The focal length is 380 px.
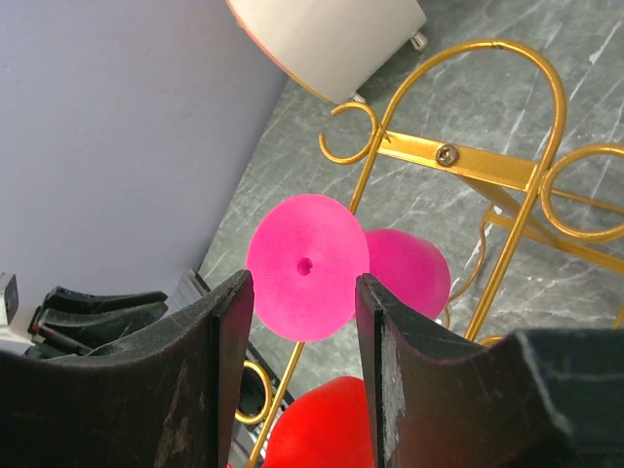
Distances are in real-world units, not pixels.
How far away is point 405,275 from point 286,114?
1.884 feet

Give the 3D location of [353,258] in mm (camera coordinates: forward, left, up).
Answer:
(183, -16, -13)

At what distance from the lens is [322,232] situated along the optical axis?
0.194 metres

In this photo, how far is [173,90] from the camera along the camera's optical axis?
68.1cm

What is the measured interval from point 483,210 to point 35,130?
0.663m

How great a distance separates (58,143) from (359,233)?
62.9cm

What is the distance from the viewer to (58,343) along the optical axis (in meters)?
0.397

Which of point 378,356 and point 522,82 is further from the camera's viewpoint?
point 522,82

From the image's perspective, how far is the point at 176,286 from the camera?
2.946 ft

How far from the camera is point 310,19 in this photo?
44.8cm

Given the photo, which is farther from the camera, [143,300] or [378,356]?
[143,300]

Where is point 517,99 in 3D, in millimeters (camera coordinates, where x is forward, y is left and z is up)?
(474, -247, 164)

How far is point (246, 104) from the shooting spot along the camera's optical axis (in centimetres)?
78.4

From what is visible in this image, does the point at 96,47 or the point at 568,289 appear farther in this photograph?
the point at 96,47

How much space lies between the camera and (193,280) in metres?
0.875

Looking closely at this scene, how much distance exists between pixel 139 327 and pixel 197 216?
426mm

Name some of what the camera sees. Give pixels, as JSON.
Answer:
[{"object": "red glass", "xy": [327, 428]}]

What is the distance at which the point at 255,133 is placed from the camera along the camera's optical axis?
82.8cm
